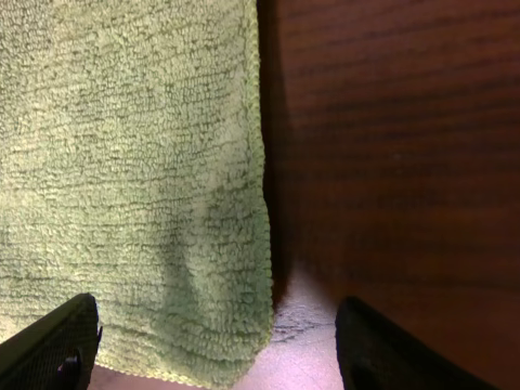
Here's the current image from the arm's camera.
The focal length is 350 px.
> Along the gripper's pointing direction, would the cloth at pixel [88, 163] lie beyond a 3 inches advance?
No.
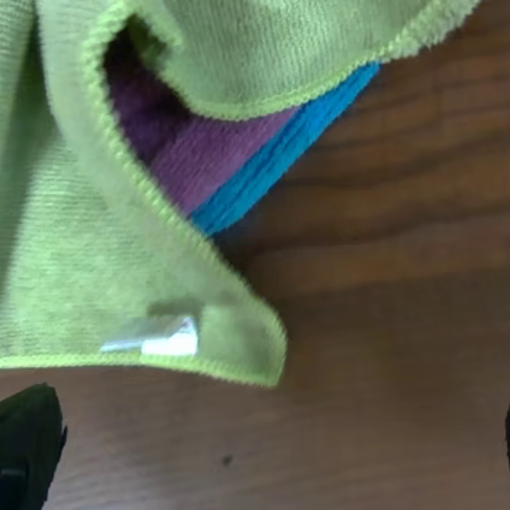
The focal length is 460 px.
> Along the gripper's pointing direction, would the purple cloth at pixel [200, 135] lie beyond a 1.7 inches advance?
Yes.
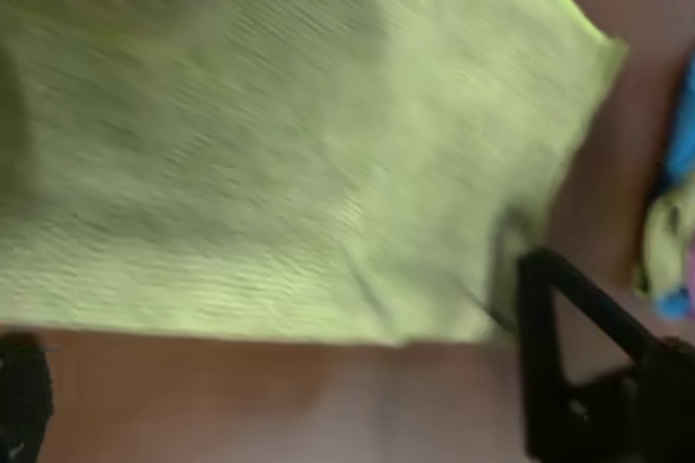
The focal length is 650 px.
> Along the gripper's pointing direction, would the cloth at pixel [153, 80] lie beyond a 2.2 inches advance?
Yes.
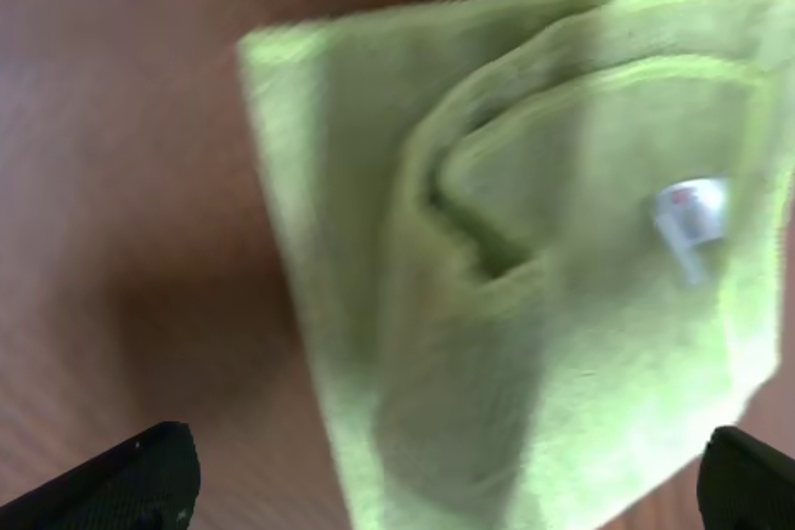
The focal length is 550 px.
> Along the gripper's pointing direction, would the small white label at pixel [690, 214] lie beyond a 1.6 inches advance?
Yes.
